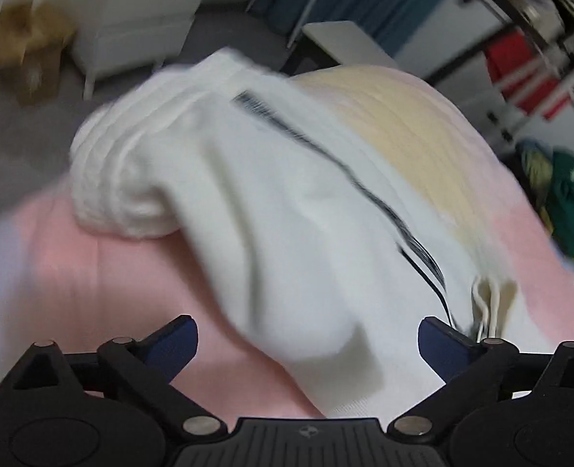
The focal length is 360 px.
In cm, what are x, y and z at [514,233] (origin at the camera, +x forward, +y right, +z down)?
(51.4, 37.7, 0.0)

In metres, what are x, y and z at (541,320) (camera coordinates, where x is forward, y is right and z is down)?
(0.434, 0.382, 0.132)

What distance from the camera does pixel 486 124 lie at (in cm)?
123.5

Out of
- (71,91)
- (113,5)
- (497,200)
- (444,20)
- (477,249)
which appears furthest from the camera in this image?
(444,20)

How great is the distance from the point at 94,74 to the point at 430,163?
3.386ft

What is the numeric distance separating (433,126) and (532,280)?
0.30 m

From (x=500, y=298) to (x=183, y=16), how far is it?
1.22 meters

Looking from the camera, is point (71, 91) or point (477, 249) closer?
point (477, 249)

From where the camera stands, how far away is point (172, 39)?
108.5 centimetres

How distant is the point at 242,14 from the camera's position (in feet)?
5.77

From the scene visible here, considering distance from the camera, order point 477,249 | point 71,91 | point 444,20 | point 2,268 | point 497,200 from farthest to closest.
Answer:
1. point 444,20
2. point 71,91
3. point 497,200
4. point 477,249
5. point 2,268

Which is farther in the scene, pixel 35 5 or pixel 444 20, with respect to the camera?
pixel 444 20

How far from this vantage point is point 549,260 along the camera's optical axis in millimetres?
549

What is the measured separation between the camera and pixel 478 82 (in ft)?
4.51

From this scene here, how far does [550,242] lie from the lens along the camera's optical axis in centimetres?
58.2

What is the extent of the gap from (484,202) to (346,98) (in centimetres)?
26.8

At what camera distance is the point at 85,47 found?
90.2 centimetres

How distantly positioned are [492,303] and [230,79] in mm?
339

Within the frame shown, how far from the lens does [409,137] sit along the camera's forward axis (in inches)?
18.33

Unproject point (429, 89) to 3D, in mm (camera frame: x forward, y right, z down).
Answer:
(580, 255, -261)

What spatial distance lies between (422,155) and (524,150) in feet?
4.14

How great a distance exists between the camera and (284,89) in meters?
0.30

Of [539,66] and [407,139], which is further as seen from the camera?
[539,66]
